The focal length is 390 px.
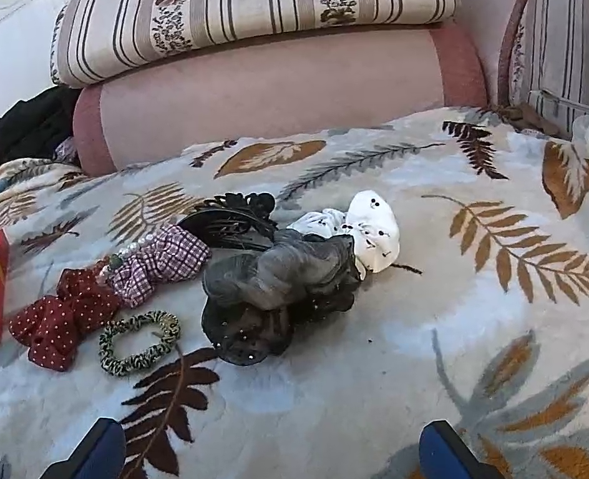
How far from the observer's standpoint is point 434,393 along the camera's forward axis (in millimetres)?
174

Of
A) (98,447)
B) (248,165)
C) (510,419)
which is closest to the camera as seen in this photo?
(98,447)

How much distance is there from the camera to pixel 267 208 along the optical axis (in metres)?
0.331

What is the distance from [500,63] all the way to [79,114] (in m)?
0.814

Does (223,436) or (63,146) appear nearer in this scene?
(223,436)

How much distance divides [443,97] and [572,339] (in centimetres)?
54.5

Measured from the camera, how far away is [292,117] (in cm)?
64.2

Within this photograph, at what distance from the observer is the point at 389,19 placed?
0.563 metres

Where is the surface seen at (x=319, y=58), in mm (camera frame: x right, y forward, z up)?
(45, 611, 316)

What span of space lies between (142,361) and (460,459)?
0.201m

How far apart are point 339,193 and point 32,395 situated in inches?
12.94

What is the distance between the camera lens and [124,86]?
636mm

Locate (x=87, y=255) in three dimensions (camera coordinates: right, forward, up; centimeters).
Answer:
(-22.0, 36.8, -0.9)

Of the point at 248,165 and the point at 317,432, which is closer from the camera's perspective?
the point at 317,432

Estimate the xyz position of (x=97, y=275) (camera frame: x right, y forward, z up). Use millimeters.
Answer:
(-182, 321, -27)

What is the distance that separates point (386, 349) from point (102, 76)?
0.693m

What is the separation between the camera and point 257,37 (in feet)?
1.988

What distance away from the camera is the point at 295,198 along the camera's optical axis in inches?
15.61

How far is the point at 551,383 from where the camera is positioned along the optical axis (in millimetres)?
161

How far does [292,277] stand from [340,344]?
0.060 m

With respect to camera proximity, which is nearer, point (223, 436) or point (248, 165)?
point (223, 436)

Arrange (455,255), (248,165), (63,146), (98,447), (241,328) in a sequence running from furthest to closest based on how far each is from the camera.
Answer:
1. (63,146)
2. (248,165)
3. (455,255)
4. (241,328)
5. (98,447)

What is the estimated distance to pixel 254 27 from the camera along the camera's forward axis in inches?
22.05
